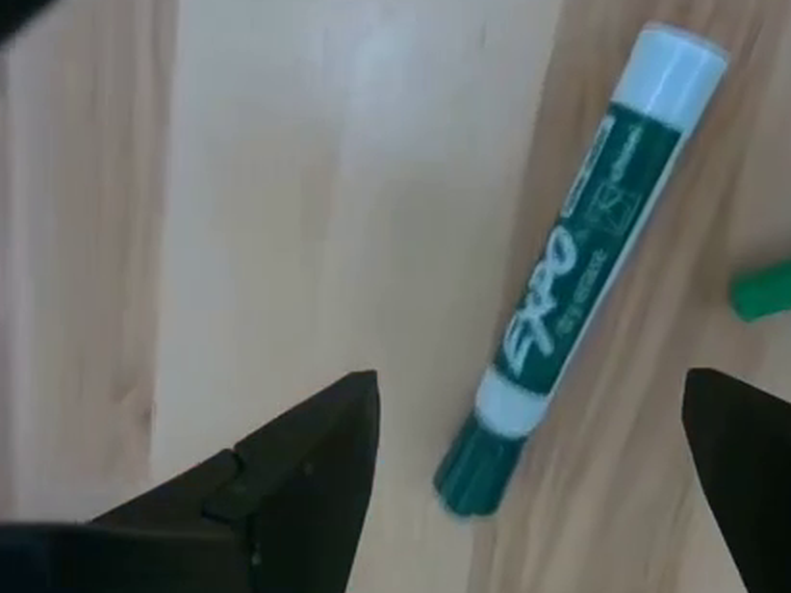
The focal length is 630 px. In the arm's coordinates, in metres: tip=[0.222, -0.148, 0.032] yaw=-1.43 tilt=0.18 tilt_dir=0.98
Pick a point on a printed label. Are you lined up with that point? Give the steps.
Printed label: at (624, 170)
Where the gripper would land: (545, 350)
Gap right in the image ≈ 0.015 m
Gap up in the image ≈ 0.038 m
Image right, in the arm's axes = (cos(yaw), sin(yaw)) = (cos(-1.43), sin(-1.43)) = (0.140, -0.990)
Image up, in the arm's axes = (-sin(yaw), cos(yaw)) = (0.990, 0.140)
Move = gap right × image right + gap up × image up = 0.015 × (0.140, -0.990) + 0.038 × (0.990, 0.140) = (0.040, -0.010) m
New position = tip + move = (0.222, -0.148) + (0.040, -0.010) = (0.262, -0.158) m
Length of the move = √(0.040² + (-0.010)²) = 0.041 m
Lined up (within 0.02 m)? 0.041 ≥ 0.02, so no
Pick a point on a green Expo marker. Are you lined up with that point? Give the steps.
Green Expo marker: at (676, 64)
Where the gripper would land: (545, 350)
Gap right in the image ≈ 0.023 m
Gap up in the image ≈ 0.058 m
Image right, in the arm's axes = (cos(yaw), sin(yaw)) = (cos(-1.43), sin(-1.43)) = (0.140, -0.990)
Image up, in the arm's axes = (-sin(yaw), cos(yaw)) = (0.990, 0.140)
Move = gap right × image right + gap up × image up = 0.023 × (0.140, -0.990) + 0.058 × (0.990, 0.140) = (0.061, -0.015) m
New position = tip + move = (0.222, -0.148) + (0.061, -0.015) = (0.283, -0.163) m
Length of the move = √(0.061² + (-0.015)²) = 0.063 m
Lined up (within 0.02 m)? 0.063 ≥ 0.02, so no
